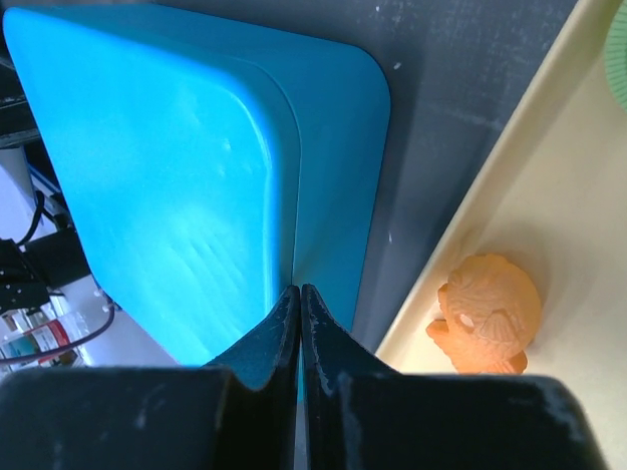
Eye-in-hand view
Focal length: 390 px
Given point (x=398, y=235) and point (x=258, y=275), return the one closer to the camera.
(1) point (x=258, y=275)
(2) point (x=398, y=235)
(1) point (x=258, y=275)
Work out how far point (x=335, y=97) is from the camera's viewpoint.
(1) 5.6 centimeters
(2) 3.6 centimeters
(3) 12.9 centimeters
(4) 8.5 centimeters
(3) 12.9 centimeters
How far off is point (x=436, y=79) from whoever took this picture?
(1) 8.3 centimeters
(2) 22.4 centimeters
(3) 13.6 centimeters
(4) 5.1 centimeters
(3) 13.6 centimeters
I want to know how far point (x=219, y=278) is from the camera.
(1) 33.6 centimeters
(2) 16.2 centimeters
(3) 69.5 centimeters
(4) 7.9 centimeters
(2) 16.2 centimeters
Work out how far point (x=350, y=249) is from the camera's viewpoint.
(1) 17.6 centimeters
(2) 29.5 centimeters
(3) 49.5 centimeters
(1) 17.6 centimeters
